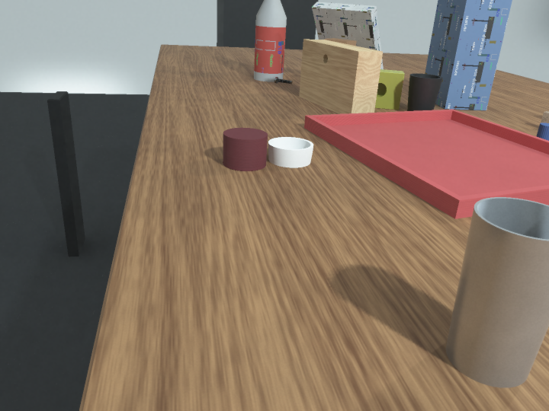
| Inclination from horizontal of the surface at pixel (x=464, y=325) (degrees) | 88° |
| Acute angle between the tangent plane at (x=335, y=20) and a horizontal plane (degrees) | 61° |
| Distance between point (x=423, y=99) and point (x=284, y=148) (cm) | 32 cm |
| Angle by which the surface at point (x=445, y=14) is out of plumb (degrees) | 0° |
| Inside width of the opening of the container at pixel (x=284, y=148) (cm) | 4 cm |
